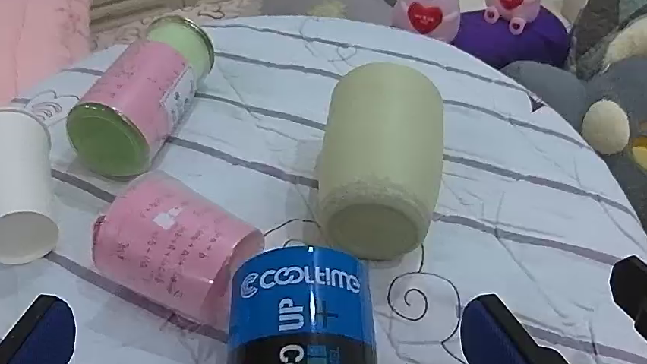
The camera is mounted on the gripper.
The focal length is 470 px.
Q: From the camera's angle, does the pink-and-green canister head right if it's pushed away from the pale green cylinder seen at x=382, y=166?
A: no
Q: Would a person facing the camera see the pink cup seen at x=175, y=246 to the left of the white paper cup seen at x=7, y=189?
A: yes
Q: In a pixel editor, which arrow, right or left, would you hold to drag a marker placed on the pink-and-green canister over to the pale green cylinder seen at x=382, y=166?
A: right
Q: Counting pixel rows from the top of the image, which of the pink cup seen at x=175, y=246 or the white paper cup seen at x=7, y=189 has the higher row index?
A: the pink cup
